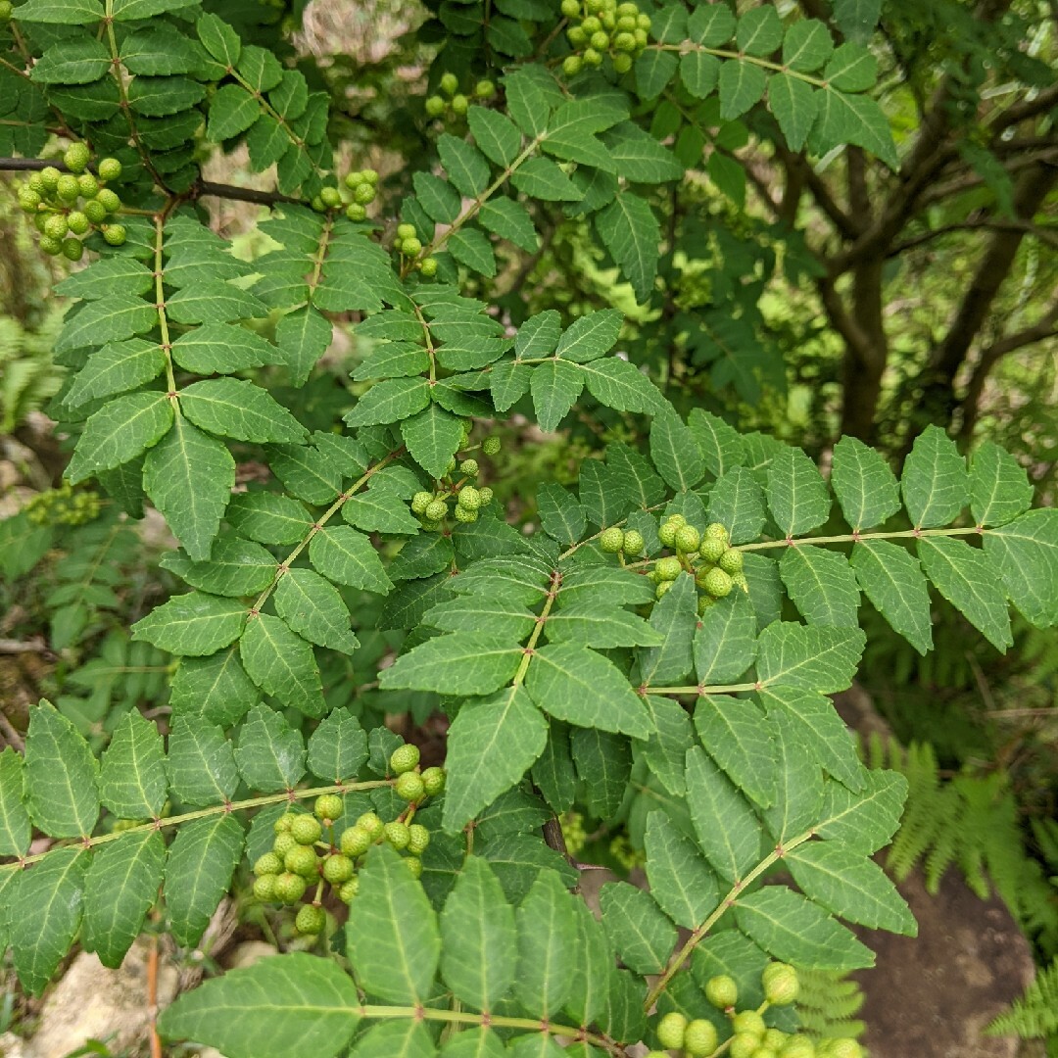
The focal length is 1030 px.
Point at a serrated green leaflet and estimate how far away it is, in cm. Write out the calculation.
Pixel: (60, 776)
Edges: (44, 701), (72, 837)
Apparent span = √((72 − 44)² + (837 − 701)²) = 139 px
Real span ≈ 2.3 cm
Distance from the camera = focal length × real span ÷ apparent span = 1030 × 2.3 ÷ 139 = 17.0 cm
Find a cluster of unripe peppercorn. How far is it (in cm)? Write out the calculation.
Pixel: (345, 848)
Edges: (261, 899), (442, 772)
Apparent span = √((442 − 261)² + (899 − 772)²) = 221 px
Real span ≈ 3.4 cm
Distance from the camera = focal length × real span ÷ apparent span = 1030 × 3.4 ÷ 221 = 15.8 cm
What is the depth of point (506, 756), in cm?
14.2
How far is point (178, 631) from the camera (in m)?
0.17
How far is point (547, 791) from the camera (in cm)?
17.0
